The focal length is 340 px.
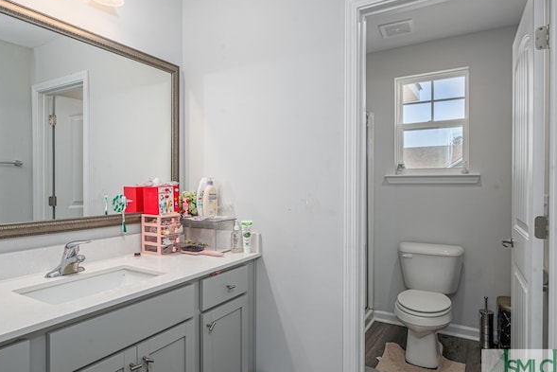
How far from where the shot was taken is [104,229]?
67.3 inches

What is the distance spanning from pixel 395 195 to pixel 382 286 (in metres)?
0.84

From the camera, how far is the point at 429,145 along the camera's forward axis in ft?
9.60

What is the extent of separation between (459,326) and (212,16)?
298 centimetres

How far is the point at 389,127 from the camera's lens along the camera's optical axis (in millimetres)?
3059

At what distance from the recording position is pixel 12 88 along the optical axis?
4.52ft

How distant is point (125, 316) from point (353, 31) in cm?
157

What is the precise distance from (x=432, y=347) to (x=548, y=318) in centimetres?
113

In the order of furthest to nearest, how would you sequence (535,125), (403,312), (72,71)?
(403,312) → (72,71) → (535,125)

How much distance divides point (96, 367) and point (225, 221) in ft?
3.17

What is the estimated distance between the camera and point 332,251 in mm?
1680

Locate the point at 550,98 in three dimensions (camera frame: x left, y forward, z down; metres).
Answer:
(-1.03, 1.27, -0.33)

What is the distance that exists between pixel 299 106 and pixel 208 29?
0.82 metres

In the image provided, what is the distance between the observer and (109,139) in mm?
1744

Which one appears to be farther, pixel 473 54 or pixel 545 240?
pixel 473 54

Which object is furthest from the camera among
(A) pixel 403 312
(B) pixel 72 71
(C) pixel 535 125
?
(A) pixel 403 312

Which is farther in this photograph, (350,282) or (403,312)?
(403,312)

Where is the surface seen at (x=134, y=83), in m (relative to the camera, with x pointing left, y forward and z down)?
(0.81, 1.88, -0.57)

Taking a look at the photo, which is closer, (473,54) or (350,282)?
(350,282)

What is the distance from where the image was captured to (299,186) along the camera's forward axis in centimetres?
177

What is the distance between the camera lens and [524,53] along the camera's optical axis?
5.26ft

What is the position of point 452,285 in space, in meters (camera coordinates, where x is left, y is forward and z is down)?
(-1.37, 2.65, 0.78)

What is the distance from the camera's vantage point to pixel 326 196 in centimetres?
170
